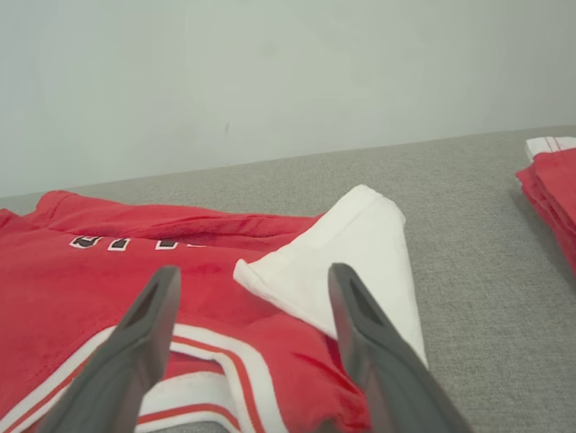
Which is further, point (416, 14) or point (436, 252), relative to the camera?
point (416, 14)

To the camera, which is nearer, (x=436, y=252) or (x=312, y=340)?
(x=312, y=340)

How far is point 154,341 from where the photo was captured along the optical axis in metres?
0.082

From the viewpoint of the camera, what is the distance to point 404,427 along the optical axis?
6.4cm

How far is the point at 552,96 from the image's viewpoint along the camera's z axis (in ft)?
1.870

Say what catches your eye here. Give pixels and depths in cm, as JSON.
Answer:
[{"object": "jersey", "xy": [32, 306], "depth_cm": 21.6}, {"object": "folded-over sleeve", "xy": [373, 243], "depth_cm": 22.4}]

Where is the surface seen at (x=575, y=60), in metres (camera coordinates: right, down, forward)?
(0.398, -0.215, 0.548)

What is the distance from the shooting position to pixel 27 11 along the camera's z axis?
53.2 centimetres

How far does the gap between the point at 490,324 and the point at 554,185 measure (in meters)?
0.104

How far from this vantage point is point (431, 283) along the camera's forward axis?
21.9cm

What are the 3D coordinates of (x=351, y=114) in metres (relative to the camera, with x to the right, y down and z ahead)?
(0.096, -0.152, 0.592)

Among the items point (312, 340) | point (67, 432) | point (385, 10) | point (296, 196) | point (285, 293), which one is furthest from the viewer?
point (385, 10)

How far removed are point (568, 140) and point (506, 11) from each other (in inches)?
13.77

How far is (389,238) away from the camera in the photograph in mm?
226

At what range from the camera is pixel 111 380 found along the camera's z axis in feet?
0.224

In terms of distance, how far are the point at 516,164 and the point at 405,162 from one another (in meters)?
0.095

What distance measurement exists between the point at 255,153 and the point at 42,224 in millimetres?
366

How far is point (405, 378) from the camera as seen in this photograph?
0.237ft
